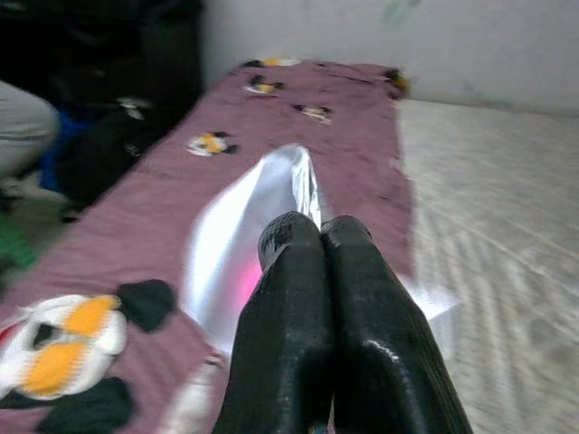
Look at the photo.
Is the spot at (225,301) at less than 6.7 cm from the camera? -> no
If I'm looking through this camera, how far away is the spot at (106,364)? Answer in cm. -> 44 cm
need distance the spot at (247,149) to the spot at (225,301)
Answer in cm. -> 79 cm
